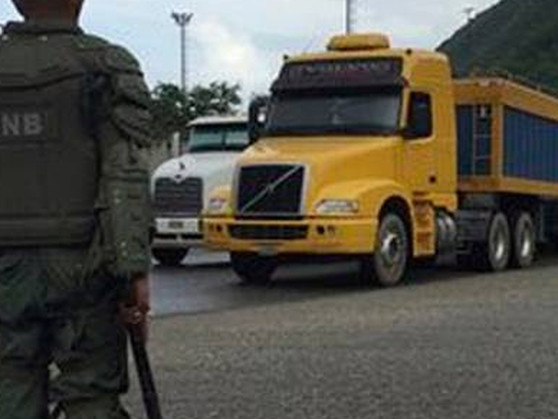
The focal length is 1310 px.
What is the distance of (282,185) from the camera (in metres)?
16.4

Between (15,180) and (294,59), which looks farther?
(294,59)

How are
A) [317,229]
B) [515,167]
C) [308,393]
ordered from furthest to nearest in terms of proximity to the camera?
[515,167] > [317,229] > [308,393]

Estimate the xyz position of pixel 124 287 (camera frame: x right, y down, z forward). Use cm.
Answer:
(-51, 26, 440)

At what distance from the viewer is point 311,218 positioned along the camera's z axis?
1617cm

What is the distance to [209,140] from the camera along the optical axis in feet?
72.2

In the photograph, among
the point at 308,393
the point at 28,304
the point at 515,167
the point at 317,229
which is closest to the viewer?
the point at 28,304

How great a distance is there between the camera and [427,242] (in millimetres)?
17729

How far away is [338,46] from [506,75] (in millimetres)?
3510

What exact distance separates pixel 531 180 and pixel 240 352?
12.2 meters

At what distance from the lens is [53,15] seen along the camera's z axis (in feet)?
15.0

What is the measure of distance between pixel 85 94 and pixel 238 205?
1252 cm

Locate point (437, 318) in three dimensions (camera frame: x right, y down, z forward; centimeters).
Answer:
(148, 102, 1211)

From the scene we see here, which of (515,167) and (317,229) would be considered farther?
(515,167)

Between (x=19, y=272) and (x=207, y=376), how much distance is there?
4342 mm

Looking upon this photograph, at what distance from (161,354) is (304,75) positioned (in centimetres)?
887

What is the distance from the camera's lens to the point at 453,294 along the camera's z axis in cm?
1526

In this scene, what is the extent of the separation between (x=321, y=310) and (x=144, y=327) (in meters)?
9.01

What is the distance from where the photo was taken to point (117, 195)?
171 inches

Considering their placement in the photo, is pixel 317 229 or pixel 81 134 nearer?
pixel 81 134

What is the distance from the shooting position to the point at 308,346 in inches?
400

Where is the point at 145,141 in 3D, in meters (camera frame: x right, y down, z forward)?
(-0.44, -0.23, 4.43)

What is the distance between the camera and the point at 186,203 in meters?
20.6
